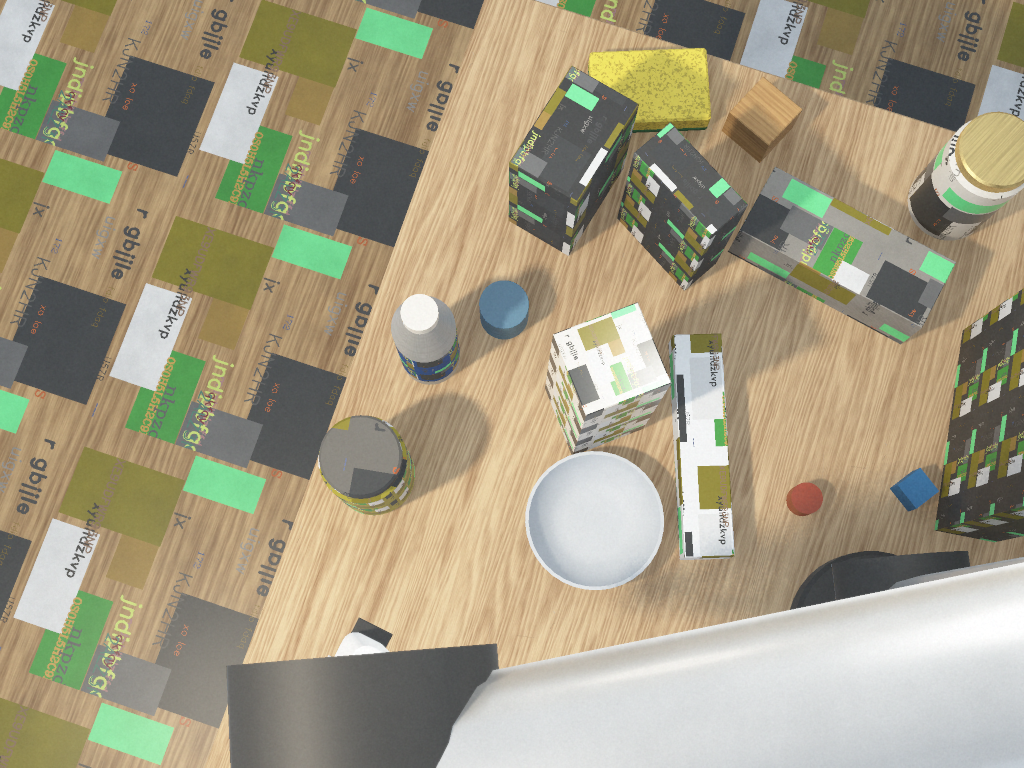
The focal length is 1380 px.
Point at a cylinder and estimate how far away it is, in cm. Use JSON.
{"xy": [504, 309], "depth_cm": 122.3}
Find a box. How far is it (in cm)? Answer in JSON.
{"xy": [605, 378], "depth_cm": 103.1}
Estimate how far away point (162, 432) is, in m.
2.011
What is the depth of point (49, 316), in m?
2.043
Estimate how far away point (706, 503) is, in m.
1.198
